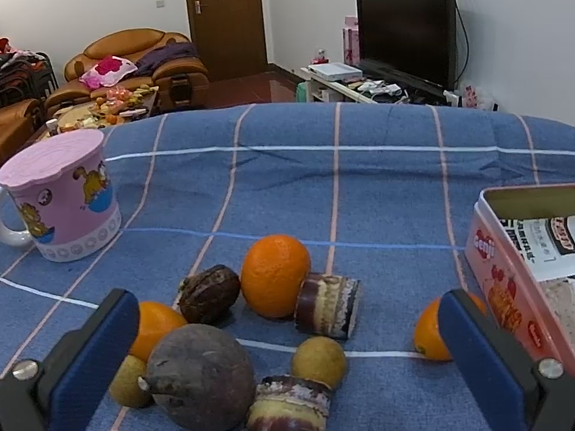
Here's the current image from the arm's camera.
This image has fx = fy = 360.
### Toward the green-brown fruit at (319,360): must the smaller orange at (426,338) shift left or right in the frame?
left

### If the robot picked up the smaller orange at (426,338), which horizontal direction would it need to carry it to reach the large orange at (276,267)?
left

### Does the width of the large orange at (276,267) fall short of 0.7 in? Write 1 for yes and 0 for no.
0

